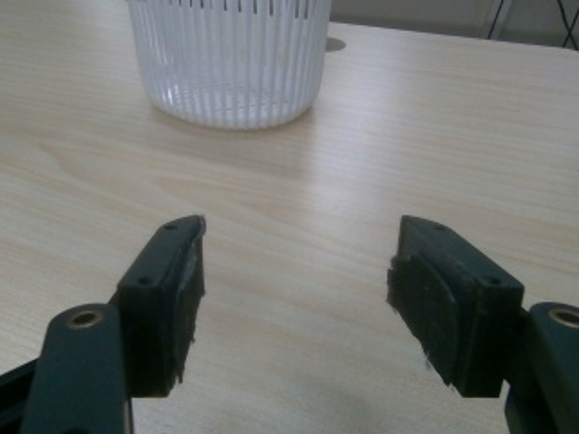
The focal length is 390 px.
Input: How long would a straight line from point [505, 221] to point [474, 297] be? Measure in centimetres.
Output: 15.9 centimetres
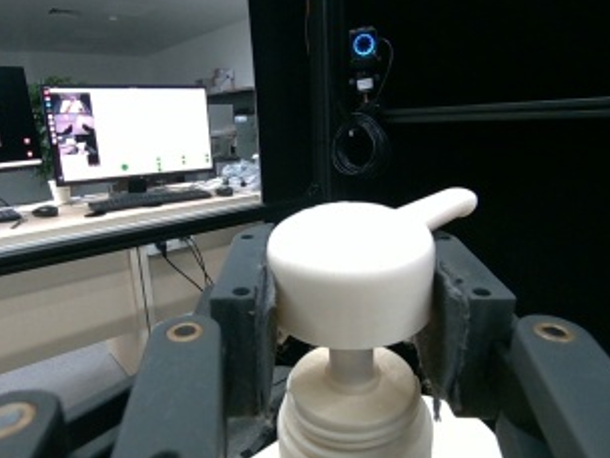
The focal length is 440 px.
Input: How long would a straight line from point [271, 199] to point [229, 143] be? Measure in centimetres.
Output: 402.7 centimetres
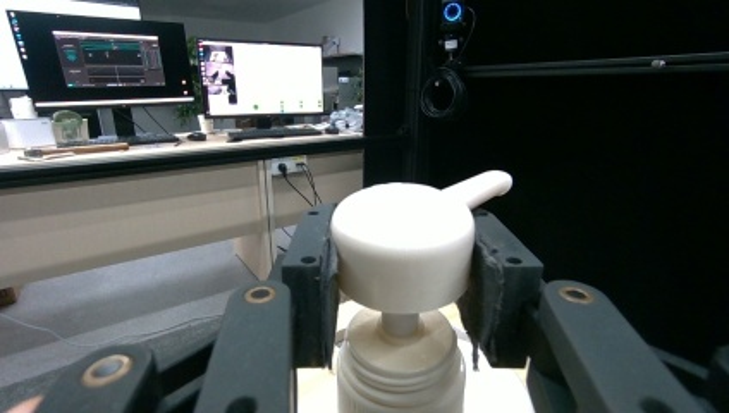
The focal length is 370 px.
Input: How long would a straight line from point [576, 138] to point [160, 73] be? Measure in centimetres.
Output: 170.7 centimetres
